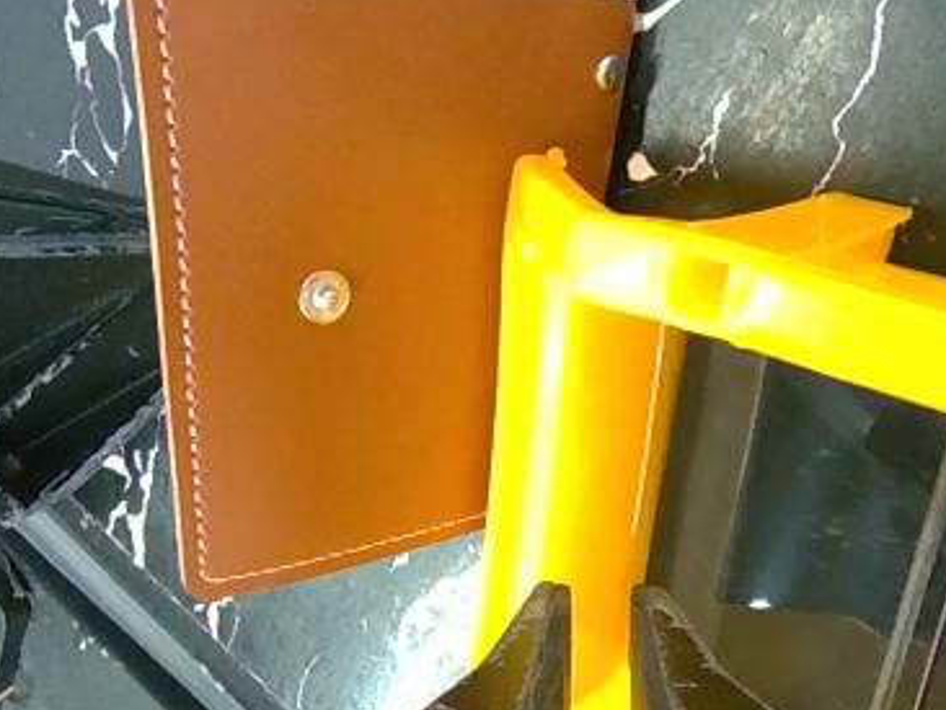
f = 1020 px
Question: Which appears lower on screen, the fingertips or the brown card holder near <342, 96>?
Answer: the fingertips

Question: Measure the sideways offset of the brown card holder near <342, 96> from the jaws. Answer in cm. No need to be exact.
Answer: 4 cm left

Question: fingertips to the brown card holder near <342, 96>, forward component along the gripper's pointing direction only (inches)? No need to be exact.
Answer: 2 in

